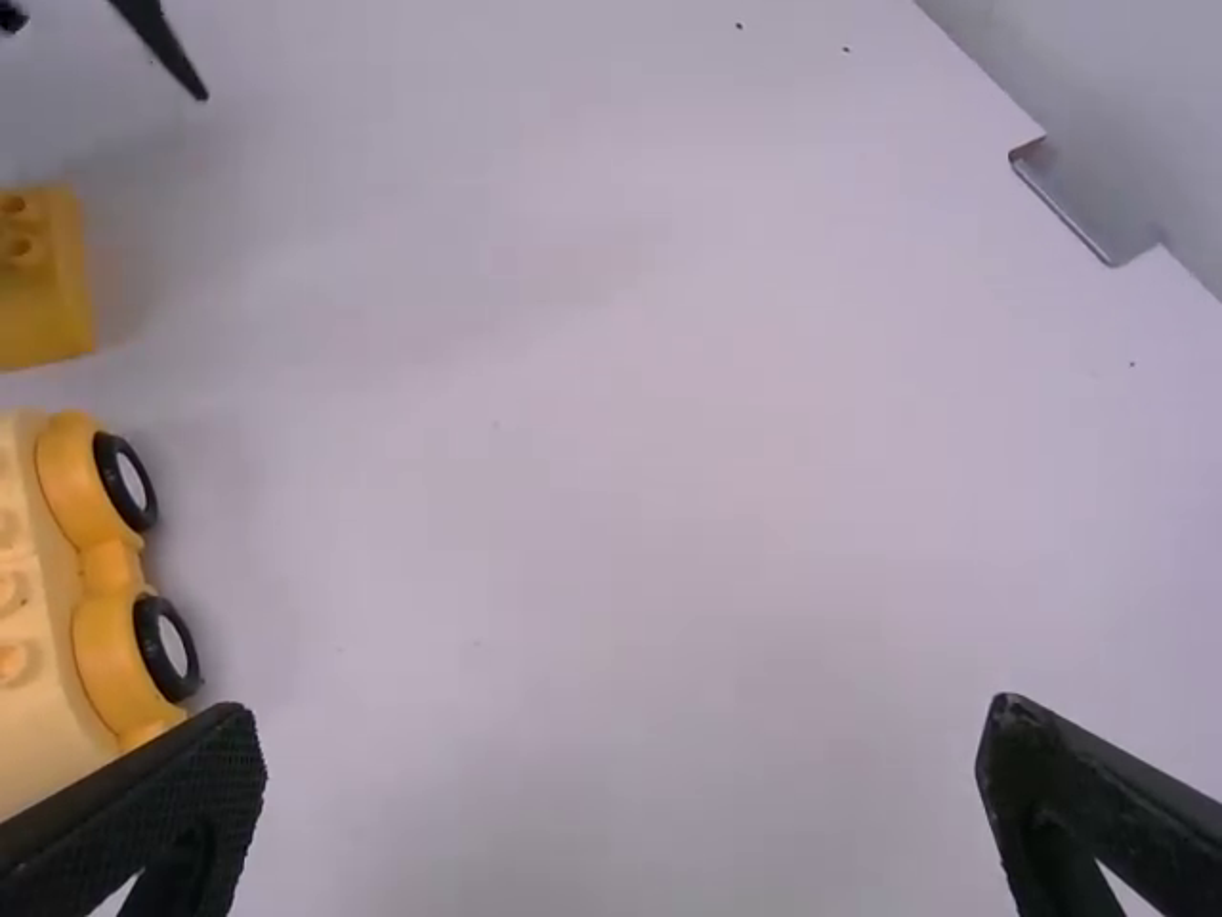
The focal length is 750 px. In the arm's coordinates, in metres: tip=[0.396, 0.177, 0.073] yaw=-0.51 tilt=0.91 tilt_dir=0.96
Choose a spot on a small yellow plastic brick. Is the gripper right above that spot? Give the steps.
Small yellow plastic brick: pixel (44, 291)
Where the gripper would land: (568, 785)
Error right in the image ≈ -0.156 m
Error up in the image ≈ 0.129 m
Image right, in the arm's axes = (cos(yaw), sin(yaw)) = (cos(-0.51), sin(-0.51)) = (0.873, -0.488)
Image up, in the arm's axes = (-sin(yaw), cos(yaw)) = (0.488, 0.873)
Move = error right * image right + error up * image up = -0.156 * (0.873, -0.488) + 0.129 * (0.488, 0.873) = (-0.073, 0.189) m
Target = tip + move = (0.396, 0.177) + (-0.073, 0.189) = (0.323, 0.366) m
Length of the move = sqrt((-0.073)^2 + 0.189^2) = 0.203 m
Lined up (within 0.02 m)? 0.203 >= 0.02, so no
